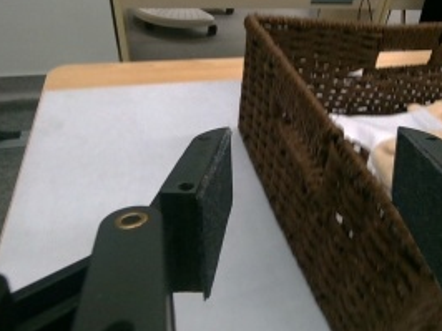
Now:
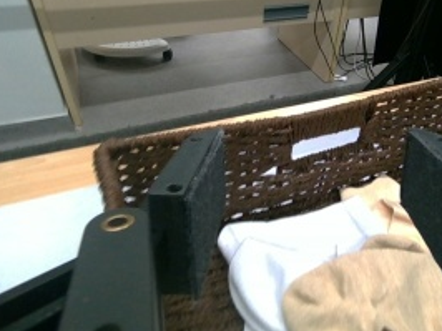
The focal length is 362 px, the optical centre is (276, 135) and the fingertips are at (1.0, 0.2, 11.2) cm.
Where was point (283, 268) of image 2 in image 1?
[373, 135]
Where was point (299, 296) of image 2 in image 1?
[387, 151]
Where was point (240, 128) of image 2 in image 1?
[344, 25]
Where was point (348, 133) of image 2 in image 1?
[422, 54]
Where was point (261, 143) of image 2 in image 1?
[357, 44]
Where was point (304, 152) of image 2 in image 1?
[386, 62]
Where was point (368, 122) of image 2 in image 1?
[439, 45]
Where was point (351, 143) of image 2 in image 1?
[422, 65]
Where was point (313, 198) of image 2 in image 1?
[384, 108]
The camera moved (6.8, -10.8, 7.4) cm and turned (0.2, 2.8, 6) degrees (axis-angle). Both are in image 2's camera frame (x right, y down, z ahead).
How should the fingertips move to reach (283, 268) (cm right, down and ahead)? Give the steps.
In image 1: (373, 135)
Lens distortion: small
With the camera's turn undone = (373, 135) rotated by (-0.2, -2.8, -6) degrees = (354, 127)
Parallax in y = 127 - 268 = -141 px
Pixels from centre = 127 - 135 = -8 px
Depth = (focal length × move down - pixels from centre × move ahead) / parallax = (362 × (-10.8) - (-8) × 7.4) / (-141) = (-3909.6 - (-59.2)) / (-141) = -3850.4 / (-141) = 27.3 cm
Right of the camera = (x - centre x) × depth / focal length = (283 - 276) × 27.3 / 362 = 0.5 cm
Down from the camera = (y - centre y) × depth / focal length = (268 - 135) × 27.3 / 362 = 10.0 cm
Offset = (right, down, depth) - fingertips = (0.5, 10.0, 27.3) - (1.0, 0.2, 11.2) = (-0.5, 9.8, 16.1) cm
Between the fingers? no
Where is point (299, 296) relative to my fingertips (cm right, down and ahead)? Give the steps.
In image 1: (387, 151)
Lens distortion: small
With the camera's turn undone = (387, 151) rotated by (-0.2, -2.8, -6) degrees = (369, 141)
Parallax in y = 141 - 296 = -155 px
Pixels from centre = 141 - 135 = 6 px
Depth = (focal length × move down - pixels from centre × move ahead) / parallax = (362 × (-10.8) - 6 × 7.4) / (-155) = (-3909.6 - 44.4) / (-155) = -3954 / (-155) = 25.5 cm
Right of the camera ≈ 1.6 cm
Down from the camera ≈ 11.5 cm
Offset = (right, down, depth) - fingertips = (1.6, 11.5, 25.5) - (1.0, 0.2, 11.2) = (0.6, 11.3, 14.3) cm
Between the fingers? no
